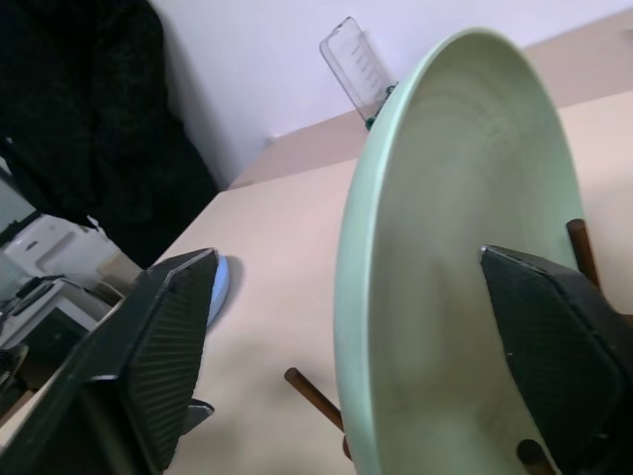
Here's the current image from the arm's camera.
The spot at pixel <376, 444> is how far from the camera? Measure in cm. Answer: about 7.9 cm
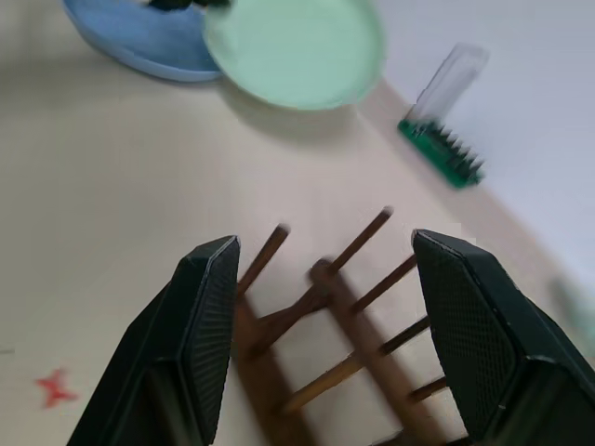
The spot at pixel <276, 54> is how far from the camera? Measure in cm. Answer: about 42.1 cm
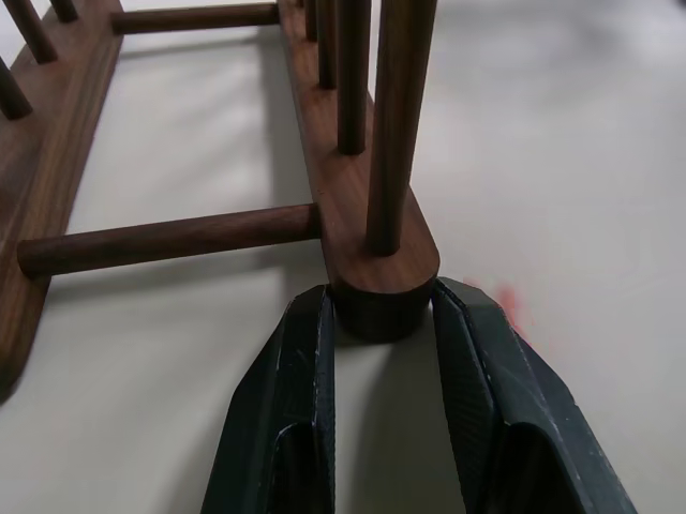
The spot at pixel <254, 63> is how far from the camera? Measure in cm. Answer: about 18.2 cm
